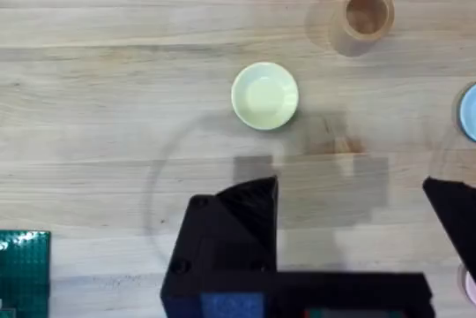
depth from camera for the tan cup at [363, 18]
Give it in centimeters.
37.8
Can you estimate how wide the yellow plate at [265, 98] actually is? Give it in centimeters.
7.9
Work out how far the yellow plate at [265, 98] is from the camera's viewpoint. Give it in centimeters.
38.7
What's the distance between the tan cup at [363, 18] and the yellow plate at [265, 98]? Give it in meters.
0.148
